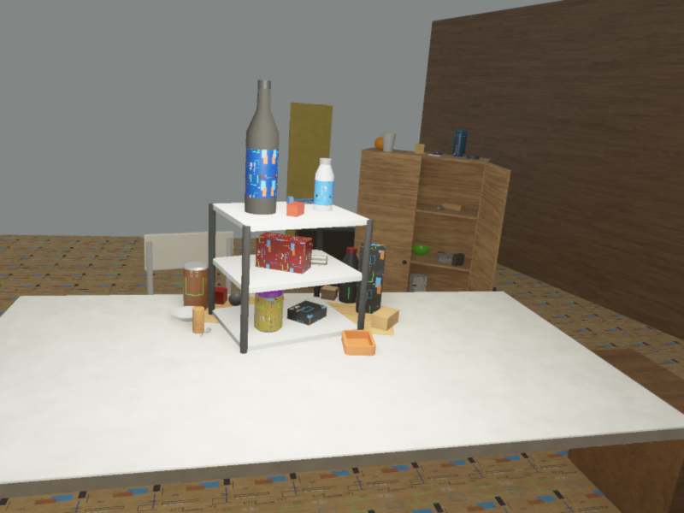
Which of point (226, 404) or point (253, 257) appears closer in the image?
point (226, 404)

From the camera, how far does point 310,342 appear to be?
132.1cm

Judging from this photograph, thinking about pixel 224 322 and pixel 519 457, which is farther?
pixel 519 457

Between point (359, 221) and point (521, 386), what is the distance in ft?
1.701

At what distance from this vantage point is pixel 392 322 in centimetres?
143.7

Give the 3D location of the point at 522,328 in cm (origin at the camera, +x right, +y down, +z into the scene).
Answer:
(49.8, 19.9, 150.3)

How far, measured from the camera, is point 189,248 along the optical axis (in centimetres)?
263.3

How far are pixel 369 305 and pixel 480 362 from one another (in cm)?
35.9

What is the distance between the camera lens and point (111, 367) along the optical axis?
1136mm

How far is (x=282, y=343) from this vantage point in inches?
50.69

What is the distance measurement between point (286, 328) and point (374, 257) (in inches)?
12.32

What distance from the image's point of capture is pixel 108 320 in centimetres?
136.1

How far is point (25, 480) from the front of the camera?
2.619ft

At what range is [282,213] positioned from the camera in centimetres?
131.4

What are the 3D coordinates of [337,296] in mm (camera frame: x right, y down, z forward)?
(-14, 119, 1637)

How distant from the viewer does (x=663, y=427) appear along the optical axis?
1.065m

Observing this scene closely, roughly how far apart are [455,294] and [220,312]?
29.52 inches

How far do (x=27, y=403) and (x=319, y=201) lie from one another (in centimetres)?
75.1

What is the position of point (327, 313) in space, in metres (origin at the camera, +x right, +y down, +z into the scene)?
(-0.040, 0.153, 1.472)

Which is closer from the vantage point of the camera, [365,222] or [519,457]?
[365,222]

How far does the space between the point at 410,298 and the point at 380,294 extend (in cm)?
19.6

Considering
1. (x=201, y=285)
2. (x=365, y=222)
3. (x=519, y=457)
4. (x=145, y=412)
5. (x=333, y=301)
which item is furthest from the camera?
(x=519, y=457)

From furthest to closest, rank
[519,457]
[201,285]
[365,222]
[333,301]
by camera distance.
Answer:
[519,457]
[333,301]
[201,285]
[365,222]
